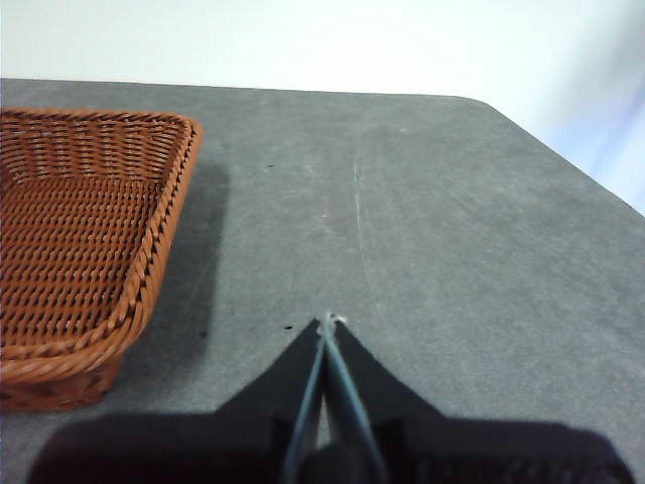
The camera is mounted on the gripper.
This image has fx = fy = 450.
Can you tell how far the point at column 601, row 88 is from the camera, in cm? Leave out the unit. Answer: 82.2
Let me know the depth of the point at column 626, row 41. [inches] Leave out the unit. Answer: 30.6
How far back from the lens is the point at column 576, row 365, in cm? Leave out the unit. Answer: 28.5
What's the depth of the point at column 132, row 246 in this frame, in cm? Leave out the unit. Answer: 33.1
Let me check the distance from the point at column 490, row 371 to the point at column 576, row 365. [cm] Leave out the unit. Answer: 5.9
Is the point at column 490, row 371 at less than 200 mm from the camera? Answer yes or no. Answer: No.
